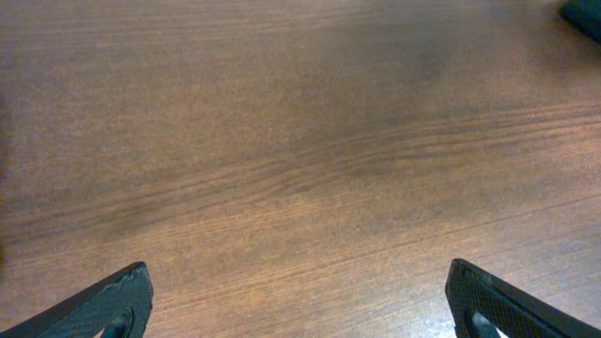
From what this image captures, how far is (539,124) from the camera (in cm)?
32.3

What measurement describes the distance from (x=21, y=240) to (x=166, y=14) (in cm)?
23.5

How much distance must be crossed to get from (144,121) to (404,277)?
0.831ft

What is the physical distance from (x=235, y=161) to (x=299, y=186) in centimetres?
5.8

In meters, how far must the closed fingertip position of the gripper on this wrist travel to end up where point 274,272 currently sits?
0.145

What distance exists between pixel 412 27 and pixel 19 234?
412 millimetres

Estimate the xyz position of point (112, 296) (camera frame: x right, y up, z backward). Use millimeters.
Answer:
(-48, -32, -76)

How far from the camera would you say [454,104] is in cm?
31.6

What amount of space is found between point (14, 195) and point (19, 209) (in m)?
0.012

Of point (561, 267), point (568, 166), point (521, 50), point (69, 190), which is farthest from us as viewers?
point (521, 50)

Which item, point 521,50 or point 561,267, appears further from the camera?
point 521,50

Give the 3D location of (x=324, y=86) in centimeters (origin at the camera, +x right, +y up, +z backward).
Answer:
(2.2, 8.2, -30.1)

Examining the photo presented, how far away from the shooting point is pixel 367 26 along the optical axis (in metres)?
0.338

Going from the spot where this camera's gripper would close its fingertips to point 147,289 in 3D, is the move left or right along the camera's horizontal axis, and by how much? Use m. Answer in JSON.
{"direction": "left", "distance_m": 0.047}

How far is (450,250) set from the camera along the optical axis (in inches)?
10.15

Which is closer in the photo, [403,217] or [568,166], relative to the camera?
[403,217]

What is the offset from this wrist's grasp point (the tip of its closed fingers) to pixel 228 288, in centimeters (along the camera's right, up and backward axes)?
(-5.3, -5.4, -12.8)

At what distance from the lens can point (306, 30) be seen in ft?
1.061

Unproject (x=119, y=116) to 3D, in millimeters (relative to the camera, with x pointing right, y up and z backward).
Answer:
(-156, 45, -260)

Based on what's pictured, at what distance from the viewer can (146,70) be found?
0.915ft

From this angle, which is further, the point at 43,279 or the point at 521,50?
the point at 521,50

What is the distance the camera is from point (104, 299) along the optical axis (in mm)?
73

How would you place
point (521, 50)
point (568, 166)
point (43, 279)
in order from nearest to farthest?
point (43, 279)
point (568, 166)
point (521, 50)

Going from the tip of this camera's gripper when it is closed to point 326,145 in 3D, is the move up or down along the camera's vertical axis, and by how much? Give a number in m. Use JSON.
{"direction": "up", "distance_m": 0.056}

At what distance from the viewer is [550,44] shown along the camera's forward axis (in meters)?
0.372

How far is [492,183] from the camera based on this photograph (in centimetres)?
28.8

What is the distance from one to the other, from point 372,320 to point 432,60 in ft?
0.894
